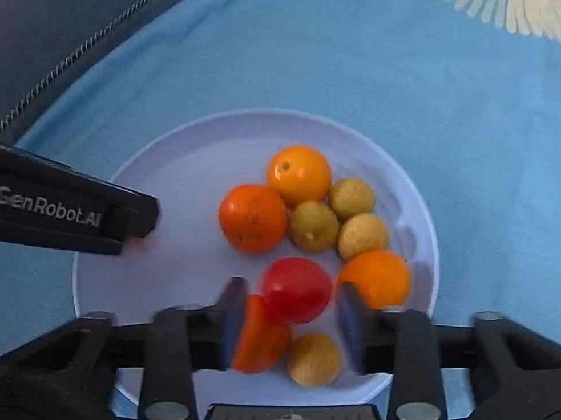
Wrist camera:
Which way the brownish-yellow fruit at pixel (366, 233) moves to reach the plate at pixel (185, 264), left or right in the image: left.
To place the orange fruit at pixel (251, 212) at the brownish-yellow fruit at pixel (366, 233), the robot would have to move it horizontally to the right in the image.
